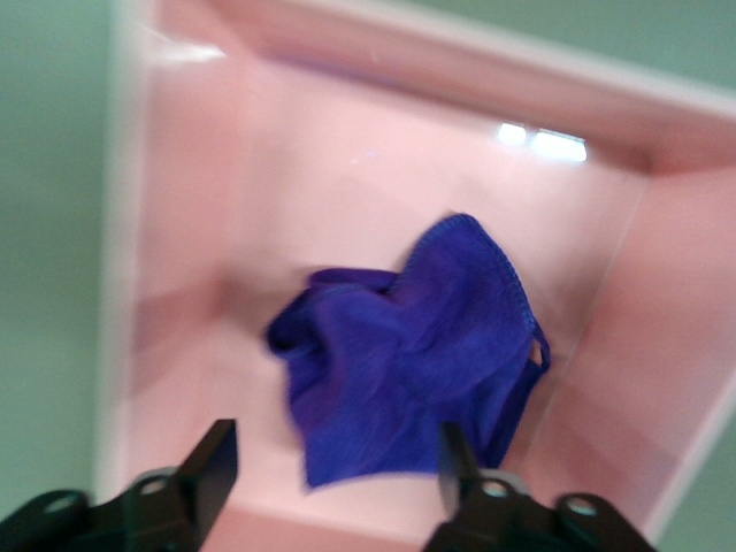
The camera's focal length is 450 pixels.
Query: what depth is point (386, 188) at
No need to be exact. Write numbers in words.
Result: Twenty-five centimetres.
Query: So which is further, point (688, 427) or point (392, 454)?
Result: Point (392, 454).
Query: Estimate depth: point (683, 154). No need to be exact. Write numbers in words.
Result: Twenty centimetres.
